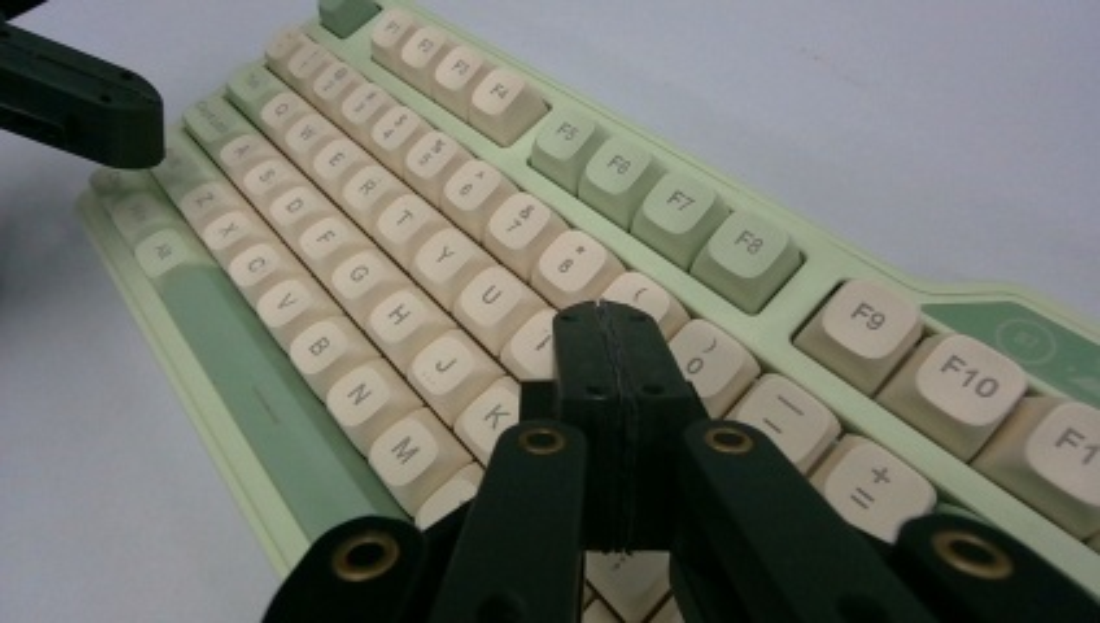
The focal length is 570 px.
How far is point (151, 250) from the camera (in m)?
0.17
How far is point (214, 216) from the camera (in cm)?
17.1
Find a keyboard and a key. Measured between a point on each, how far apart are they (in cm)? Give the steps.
Keyboard: pixel (398, 198), depth ≈ 15.8 cm
Key: pixel (953, 393), depth ≈ 10.0 cm
Difference across the image ≈ 12.4 cm
Depth difference = 15.8 − 10.0 = 5.8 cm
Total distance = √(difference across the image² + depth difference²) = √(12.4² + 5.8²) = 13.7 cm
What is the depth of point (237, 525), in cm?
15.1
